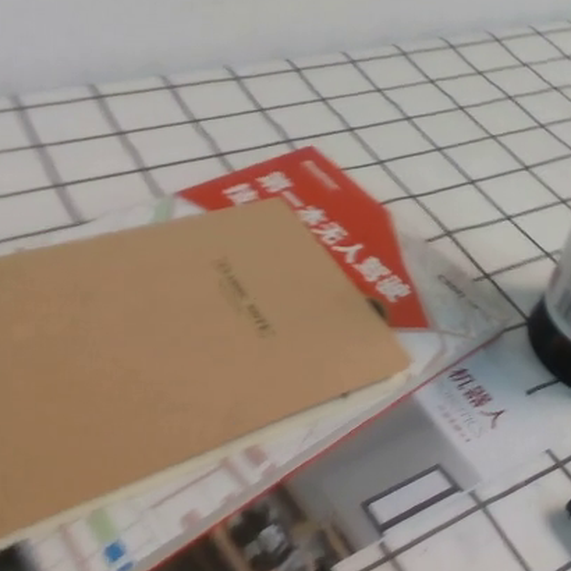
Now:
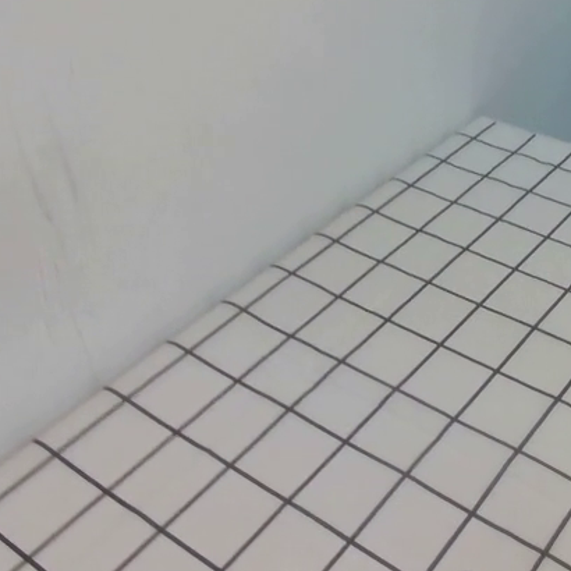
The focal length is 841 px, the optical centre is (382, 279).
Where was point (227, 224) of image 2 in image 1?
out of view
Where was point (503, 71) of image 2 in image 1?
out of view
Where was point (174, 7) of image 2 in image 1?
out of view
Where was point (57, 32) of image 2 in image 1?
out of view
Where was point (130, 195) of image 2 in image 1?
out of view
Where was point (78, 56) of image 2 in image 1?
out of view
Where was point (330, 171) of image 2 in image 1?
out of view
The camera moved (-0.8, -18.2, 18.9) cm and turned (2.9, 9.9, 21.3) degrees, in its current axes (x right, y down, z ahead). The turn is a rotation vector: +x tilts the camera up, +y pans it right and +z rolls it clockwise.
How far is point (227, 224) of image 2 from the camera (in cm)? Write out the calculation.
In image 1: out of view, so can't triangulate
Depth ≈ 52.3 cm
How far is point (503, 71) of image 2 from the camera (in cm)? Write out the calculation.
In image 1: out of view, so can't triangulate
Depth ≈ 74.6 cm
